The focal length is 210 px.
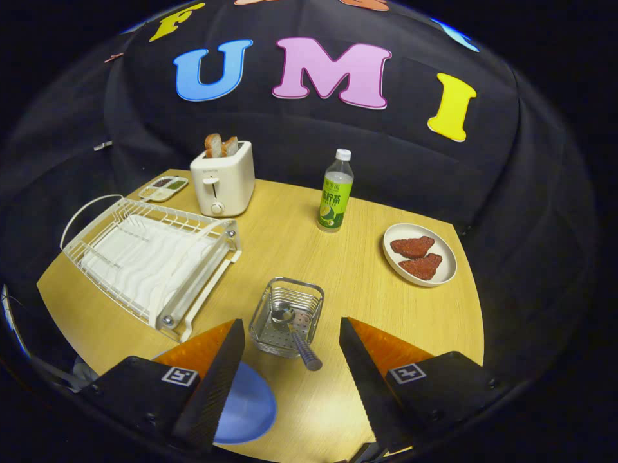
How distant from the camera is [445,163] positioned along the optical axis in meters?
0.599

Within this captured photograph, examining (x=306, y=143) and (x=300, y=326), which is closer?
(x=300, y=326)

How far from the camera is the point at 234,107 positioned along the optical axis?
1.869 ft

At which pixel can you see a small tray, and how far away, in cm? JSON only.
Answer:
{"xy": [164, 188], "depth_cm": 57.7}

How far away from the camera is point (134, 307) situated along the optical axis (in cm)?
25.8

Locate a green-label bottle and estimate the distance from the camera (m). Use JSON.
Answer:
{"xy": [335, 191], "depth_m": 0.431}

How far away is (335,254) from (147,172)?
1.023m

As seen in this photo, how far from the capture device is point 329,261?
16.71 inches

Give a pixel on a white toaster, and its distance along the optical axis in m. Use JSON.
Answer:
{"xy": [223, 179], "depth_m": 0.427}

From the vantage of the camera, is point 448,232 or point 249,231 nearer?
point 249,231

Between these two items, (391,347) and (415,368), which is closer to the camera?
(415,368)

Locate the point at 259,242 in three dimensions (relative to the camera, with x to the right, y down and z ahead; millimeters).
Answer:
(-108, 28, 449)

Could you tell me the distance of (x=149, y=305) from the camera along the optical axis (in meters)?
0.272

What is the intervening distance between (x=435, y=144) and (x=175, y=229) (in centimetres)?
83.0

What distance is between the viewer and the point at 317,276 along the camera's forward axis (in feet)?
1.275

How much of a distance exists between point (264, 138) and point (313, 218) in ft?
1.251

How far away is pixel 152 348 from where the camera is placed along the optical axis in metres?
0.215

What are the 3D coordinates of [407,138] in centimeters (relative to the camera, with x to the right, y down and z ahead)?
(32.6, -34.8, 57.2)

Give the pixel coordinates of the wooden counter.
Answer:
[327,411]

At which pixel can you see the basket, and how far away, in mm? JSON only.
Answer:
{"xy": [289, 315], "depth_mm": 302}

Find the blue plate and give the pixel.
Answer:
(244, 408)

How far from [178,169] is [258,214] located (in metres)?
0.595

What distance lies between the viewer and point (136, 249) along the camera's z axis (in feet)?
1.215
